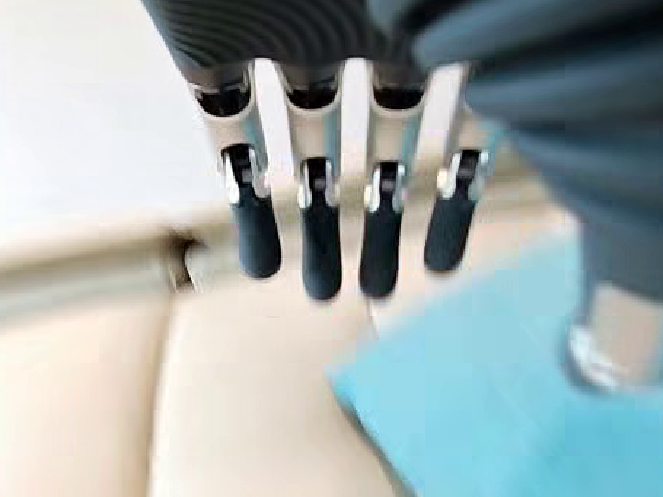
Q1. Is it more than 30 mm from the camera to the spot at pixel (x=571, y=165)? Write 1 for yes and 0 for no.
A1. 1

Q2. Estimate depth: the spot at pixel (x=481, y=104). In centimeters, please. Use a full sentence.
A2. In this image, the depth of the spot at pixel (x=481, y=104) is roughly 7.0 cm.

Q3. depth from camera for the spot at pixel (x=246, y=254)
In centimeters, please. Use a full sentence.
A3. The spot at pixel (x=246, y=254) sits 15.9 cm from the camera.

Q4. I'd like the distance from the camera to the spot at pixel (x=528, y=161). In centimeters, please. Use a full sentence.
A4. The depth of the spot at pixel (x=528, y=161) is 7.0 cm.

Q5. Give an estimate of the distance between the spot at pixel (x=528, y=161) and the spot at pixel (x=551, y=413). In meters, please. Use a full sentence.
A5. A string stretched from the spot at pixel (x=528, y=161) to the spot at pixel (x=551, y=413) would measure 0.228 m.

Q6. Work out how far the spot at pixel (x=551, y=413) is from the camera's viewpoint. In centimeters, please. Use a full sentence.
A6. From the viewpoint of this photo, the spot at pixel (x=551, y=413) is 24.6 cm away.

